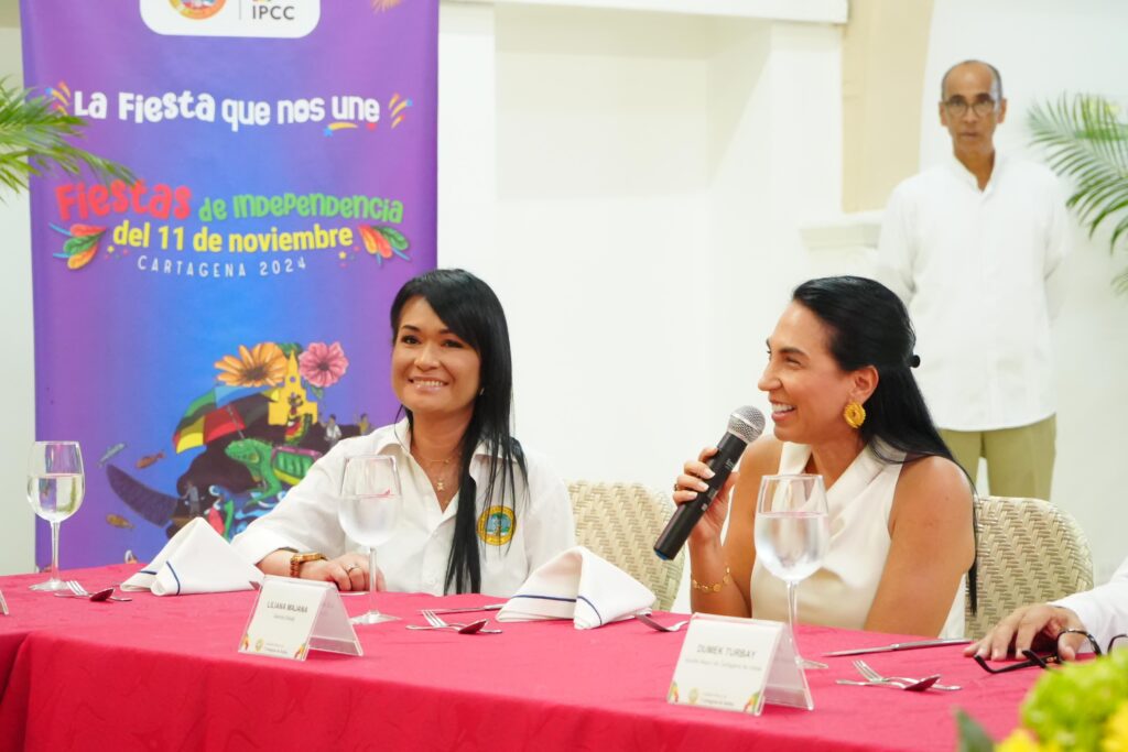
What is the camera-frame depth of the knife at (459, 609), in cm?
295.9
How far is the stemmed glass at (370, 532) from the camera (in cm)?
281.4
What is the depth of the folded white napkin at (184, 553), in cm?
315.4
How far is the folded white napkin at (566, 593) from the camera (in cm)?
285.8
